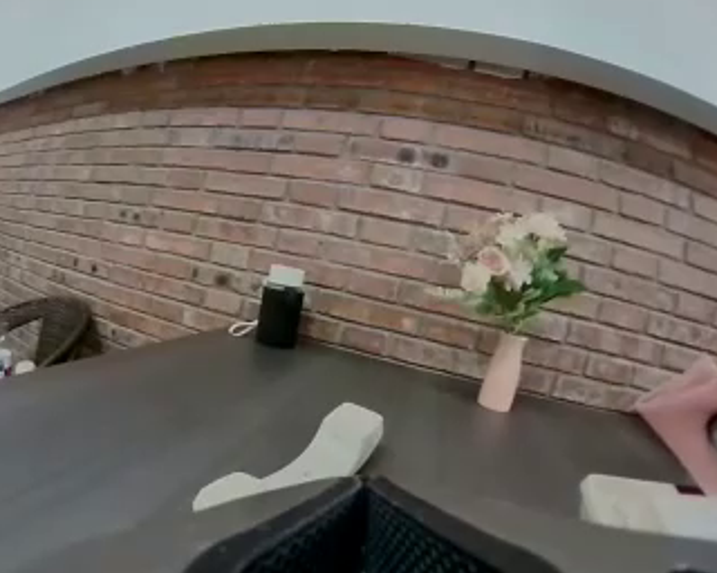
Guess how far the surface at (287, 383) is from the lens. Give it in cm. Roughly 47.1cm from the viewpoint.
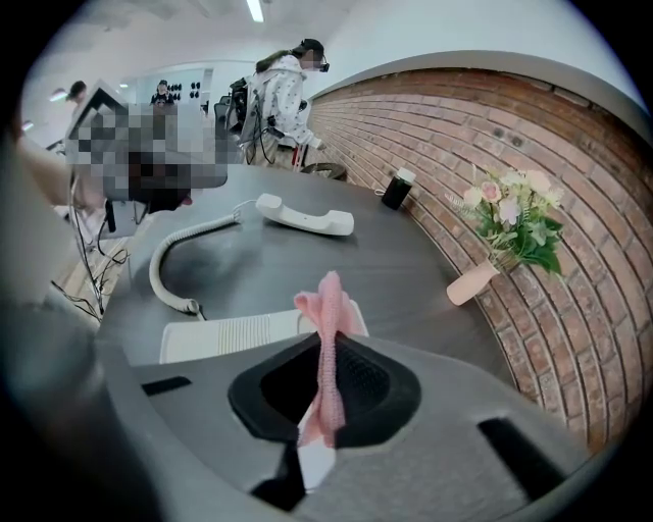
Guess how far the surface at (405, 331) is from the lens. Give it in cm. Roughly 22.3cm from the viewpoint.
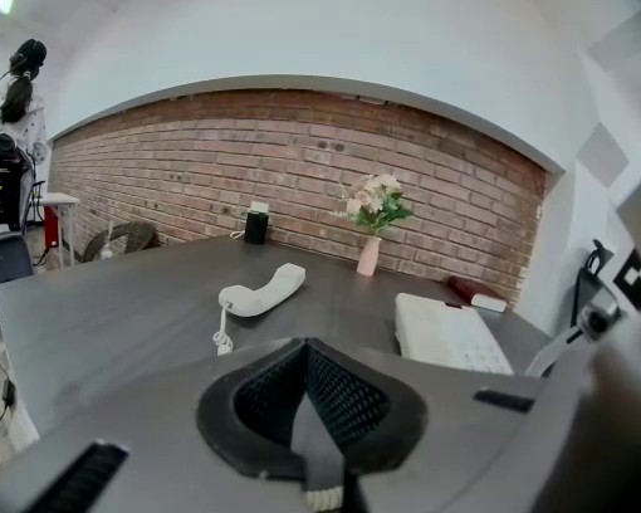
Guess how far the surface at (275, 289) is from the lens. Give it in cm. Roughly 33.3cm from the viewpoint.
